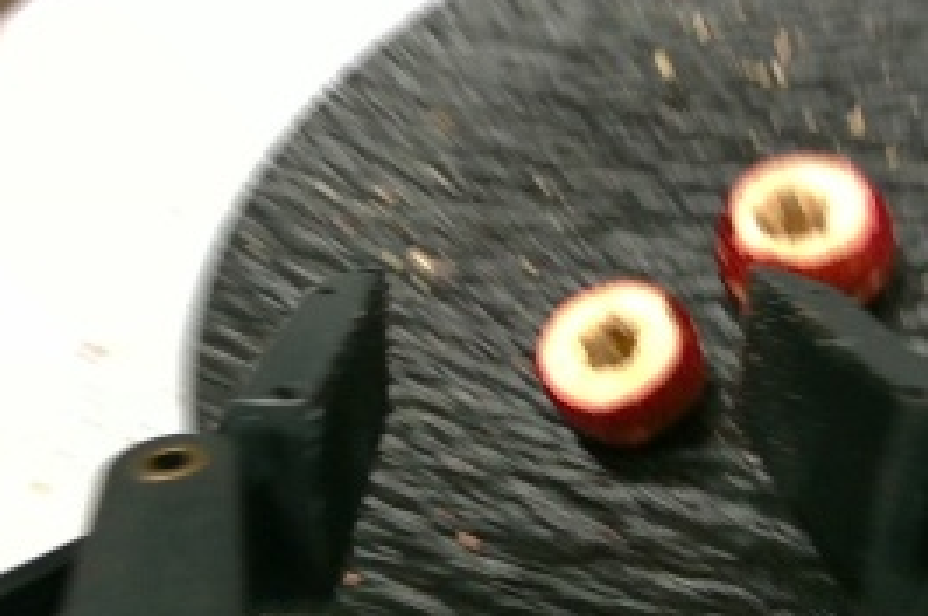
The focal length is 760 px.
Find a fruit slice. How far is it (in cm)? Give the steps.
Location: (625, 372)
Endpoints: (555, 405), (689, 316)
Size in pixels = √((689 - 555)² + (405 - 316)²) = 161 px
Physical size ≈ 2.8 cm
Distance = focal length · physical size / size in pixels = 760 · 2.8 / 161 = 13.2 cm
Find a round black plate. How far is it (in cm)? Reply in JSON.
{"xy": [506, 166], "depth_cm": 19.4}
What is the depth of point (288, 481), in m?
0.071
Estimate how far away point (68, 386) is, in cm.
22.7
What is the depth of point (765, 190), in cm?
13.9
